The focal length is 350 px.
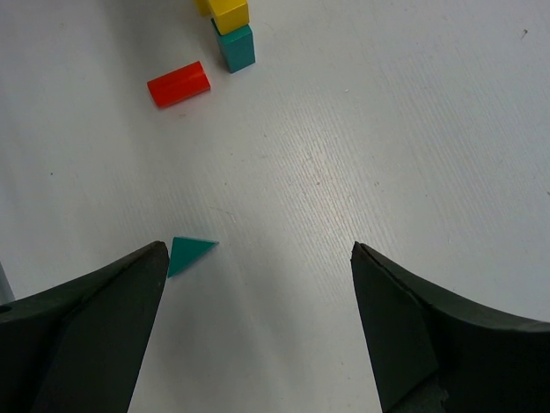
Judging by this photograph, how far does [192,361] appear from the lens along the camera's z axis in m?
0.303

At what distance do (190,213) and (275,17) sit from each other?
19.9cm

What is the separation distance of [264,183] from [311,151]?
0.052m

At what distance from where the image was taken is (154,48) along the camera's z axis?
32.0cm

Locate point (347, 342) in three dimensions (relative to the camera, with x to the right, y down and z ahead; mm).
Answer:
(64, 121, 306)

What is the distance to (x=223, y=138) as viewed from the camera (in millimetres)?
316

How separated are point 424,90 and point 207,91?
20.1 cm

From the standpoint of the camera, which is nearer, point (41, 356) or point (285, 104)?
point (41, 356)

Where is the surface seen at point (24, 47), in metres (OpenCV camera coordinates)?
(-0.233, -0.148, 0.319)

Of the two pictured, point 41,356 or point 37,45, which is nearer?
point 41,356

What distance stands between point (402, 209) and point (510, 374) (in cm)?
27.2

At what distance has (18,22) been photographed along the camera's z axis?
32.0 centimetres

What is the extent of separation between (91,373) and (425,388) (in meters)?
0.083

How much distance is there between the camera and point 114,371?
0.328ft

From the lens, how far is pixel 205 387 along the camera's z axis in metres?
0.302

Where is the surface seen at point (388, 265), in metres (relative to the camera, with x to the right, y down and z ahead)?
(0.038, 0.020, 0.115)

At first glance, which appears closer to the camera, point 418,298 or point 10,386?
point 10,386

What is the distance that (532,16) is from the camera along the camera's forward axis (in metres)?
0.325

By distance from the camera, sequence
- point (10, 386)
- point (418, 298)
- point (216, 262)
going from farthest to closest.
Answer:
point (216, 262), point (418, 298), point (10, 386)

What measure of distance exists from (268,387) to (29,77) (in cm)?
35.7

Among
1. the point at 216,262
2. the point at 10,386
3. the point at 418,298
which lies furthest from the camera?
the point at 216,262

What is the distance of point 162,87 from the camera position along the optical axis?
0.297 m

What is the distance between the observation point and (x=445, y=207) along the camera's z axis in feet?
1.030
